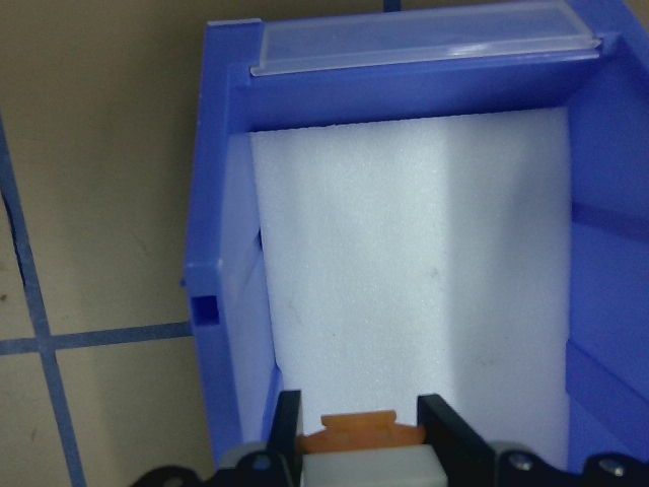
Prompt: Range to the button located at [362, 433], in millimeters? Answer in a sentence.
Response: The z-distance from the camera to the button located at [362, 433] is 138 millimeters.

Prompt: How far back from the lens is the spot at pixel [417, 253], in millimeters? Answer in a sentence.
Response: Relative to the camera, the spot at pixel [417, 253] sits at a depth of 271 millimeters.

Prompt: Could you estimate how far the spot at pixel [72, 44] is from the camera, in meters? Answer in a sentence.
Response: Looking through the camera, the spot at pixel [72, 44] is about 0.264 meters away.

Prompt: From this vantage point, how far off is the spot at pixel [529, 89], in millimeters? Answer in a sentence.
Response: From the lens, the spot at pixel [529, 89] is about 237 millimeters away.

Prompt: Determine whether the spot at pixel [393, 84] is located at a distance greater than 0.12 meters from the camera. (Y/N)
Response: Y

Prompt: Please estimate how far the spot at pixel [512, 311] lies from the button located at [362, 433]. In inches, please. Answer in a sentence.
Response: The 3D distance between the spot at pixel [512, 311] and the button located at [362, 433] comes to 6.8 inches.

